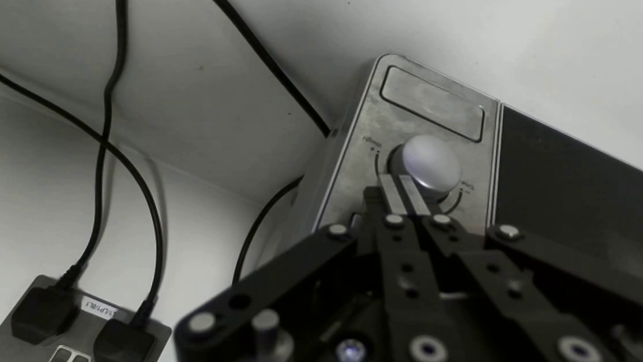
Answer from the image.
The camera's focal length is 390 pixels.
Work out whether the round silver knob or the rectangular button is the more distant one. the rectangular button
